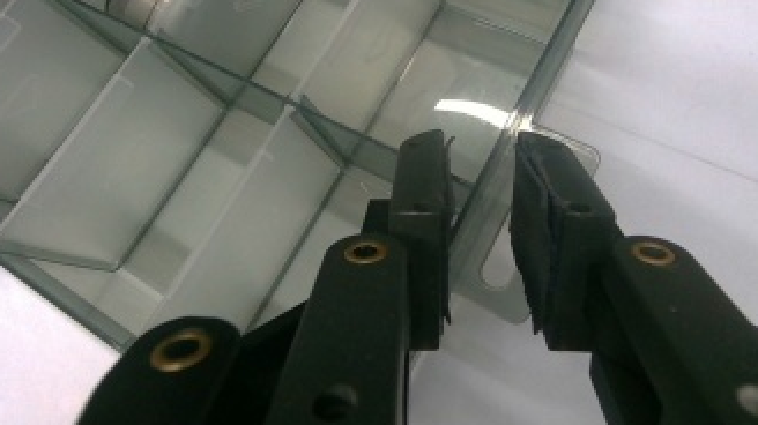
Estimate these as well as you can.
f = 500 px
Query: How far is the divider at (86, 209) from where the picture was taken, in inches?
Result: 5.3 inches
